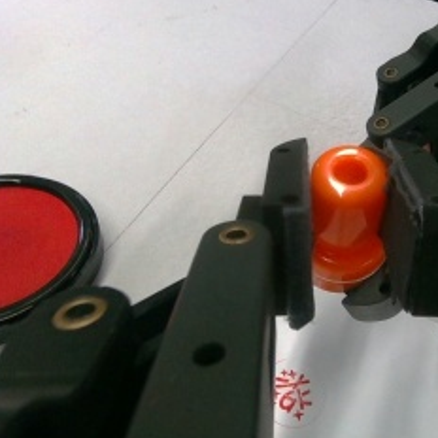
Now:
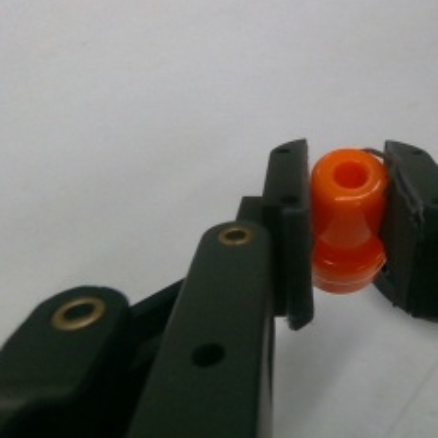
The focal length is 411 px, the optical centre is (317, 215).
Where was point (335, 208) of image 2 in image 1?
moved
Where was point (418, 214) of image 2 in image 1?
on the gripper
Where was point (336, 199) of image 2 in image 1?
moved
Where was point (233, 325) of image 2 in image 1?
on the gripper
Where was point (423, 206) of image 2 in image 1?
on the gripper
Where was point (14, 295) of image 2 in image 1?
out of view
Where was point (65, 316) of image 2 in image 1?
on the gripper
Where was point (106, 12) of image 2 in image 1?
out of view
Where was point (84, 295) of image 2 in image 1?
on the gripper
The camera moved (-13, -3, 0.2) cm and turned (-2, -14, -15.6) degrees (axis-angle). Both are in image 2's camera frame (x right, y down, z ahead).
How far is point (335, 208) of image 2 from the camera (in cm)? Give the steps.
Match in image 1: it moved, so can't triangulate
Depth by eye ≈ 9.8 cm
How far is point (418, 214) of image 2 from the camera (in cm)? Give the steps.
Match in image 1: it moves with the camera, so can't triangulate
Depth by eye ≈ 8.3 cm
